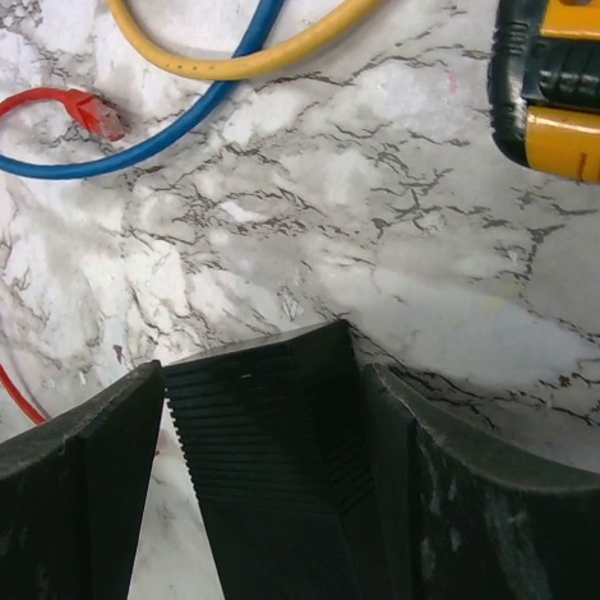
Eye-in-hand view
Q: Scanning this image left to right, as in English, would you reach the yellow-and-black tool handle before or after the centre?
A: After
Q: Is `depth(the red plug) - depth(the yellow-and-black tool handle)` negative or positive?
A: Positive
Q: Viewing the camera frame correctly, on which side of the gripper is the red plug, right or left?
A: Left
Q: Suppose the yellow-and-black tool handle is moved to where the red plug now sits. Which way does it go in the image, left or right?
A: Left
